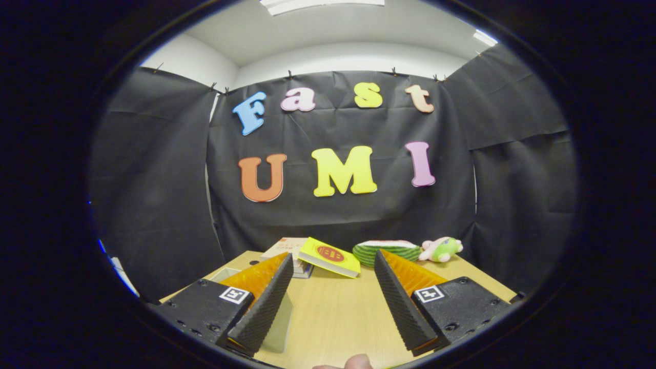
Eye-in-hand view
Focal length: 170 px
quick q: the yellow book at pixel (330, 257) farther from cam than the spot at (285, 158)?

Nope

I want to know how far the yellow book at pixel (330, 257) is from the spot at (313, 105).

Roughly 37.2 in

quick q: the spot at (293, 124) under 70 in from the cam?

Yep

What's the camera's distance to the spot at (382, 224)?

Roughly 33.8 in

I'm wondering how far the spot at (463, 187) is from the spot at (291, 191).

Roughly 42.1 in

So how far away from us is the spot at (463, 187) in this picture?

Roughly 31.9 in

